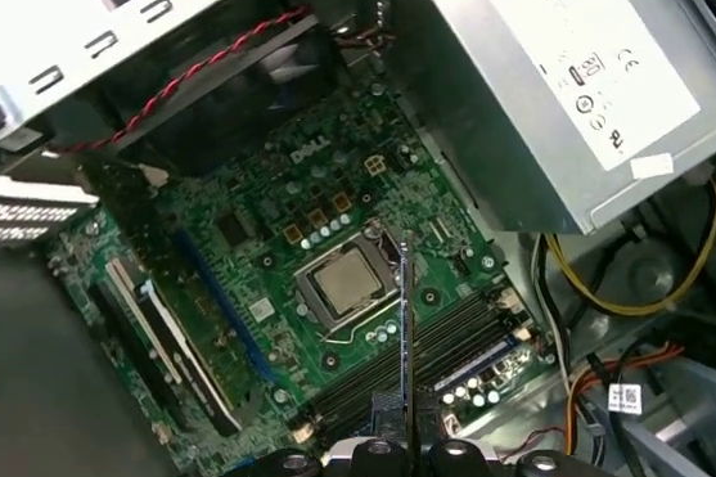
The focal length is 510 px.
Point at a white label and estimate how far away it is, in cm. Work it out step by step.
Pixel: (613, 80)
Edge pixels: (548, 83), (641, 20)
Span in the image = sqrt((641 - 548)^2 + (83 - 20)^2) = 112 px
Real span: about 4.2 cm
Distance from the camera = focal length * real span / span in the image = 510 * 4.2 / 112 = 19.1 cm
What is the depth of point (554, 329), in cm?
31.9
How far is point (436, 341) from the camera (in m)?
0.320
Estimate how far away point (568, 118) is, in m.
0.186
